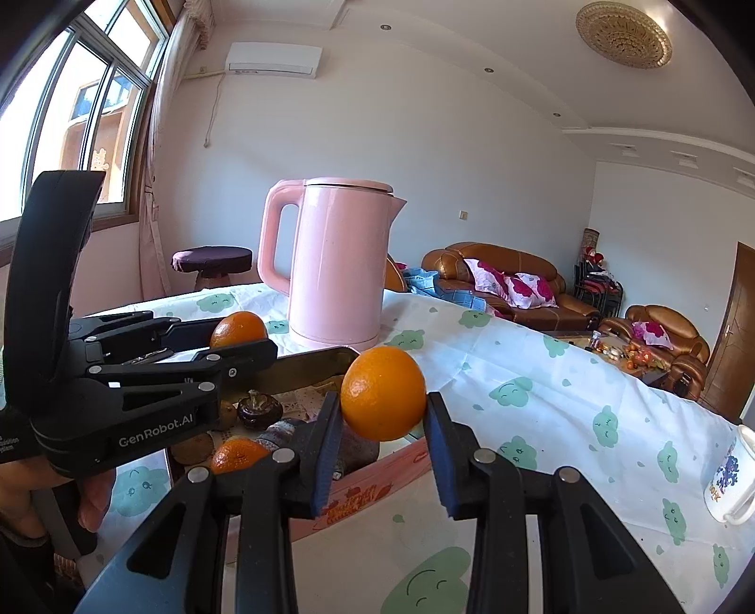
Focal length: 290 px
distance from camera to the orange at 383,393	10 cm
the orange at 383,393 grip opening	3 cm
